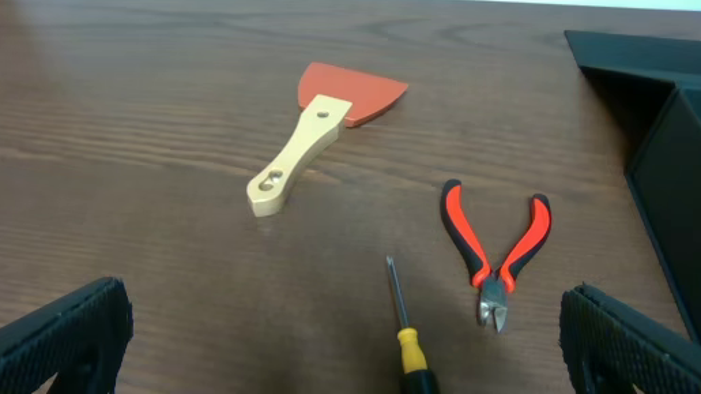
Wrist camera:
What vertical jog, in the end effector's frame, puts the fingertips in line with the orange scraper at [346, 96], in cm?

down: 5.6 cm

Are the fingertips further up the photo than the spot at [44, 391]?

yes

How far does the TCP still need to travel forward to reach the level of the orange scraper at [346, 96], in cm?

29.7 cm

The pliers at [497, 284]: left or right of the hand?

right

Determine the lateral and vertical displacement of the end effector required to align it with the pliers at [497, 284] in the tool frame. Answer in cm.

right: 8.7 cm, down: 10.8 cm

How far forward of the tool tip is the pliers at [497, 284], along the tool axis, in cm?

12.3 cm

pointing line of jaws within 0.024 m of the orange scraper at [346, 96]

no

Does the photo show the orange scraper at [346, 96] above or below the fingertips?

above

